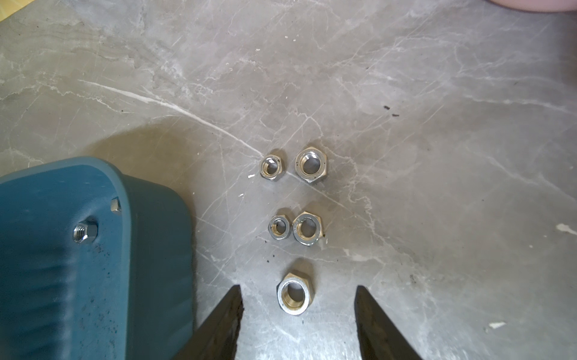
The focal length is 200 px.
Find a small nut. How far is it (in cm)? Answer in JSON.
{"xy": [307, 240], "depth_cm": 14.6}
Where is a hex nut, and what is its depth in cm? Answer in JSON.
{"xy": [85, 233], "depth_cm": 19.5}
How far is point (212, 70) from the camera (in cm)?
20.4
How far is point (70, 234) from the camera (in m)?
0.193
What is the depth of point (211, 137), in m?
0.191
